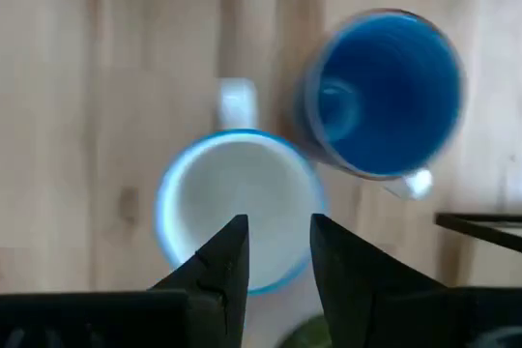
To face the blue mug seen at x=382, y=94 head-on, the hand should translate 0.084 m right and 0.031 m up.
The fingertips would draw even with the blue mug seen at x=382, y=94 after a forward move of 0.138 m.
